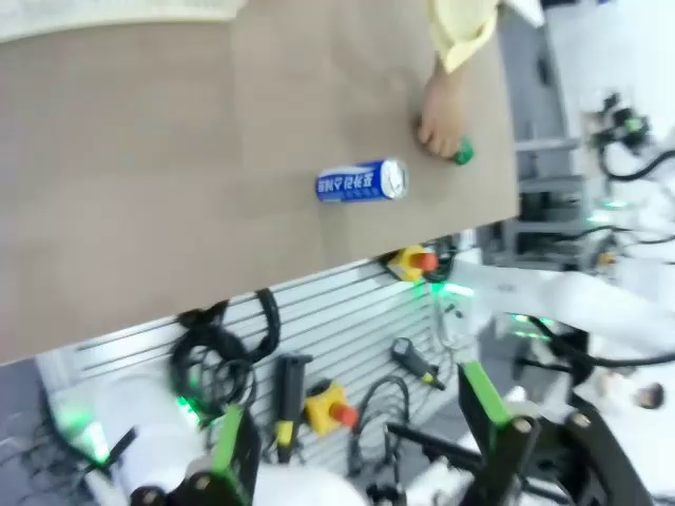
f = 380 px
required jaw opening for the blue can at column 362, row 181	5cm
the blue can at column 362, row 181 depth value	47cm
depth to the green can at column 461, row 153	70cm
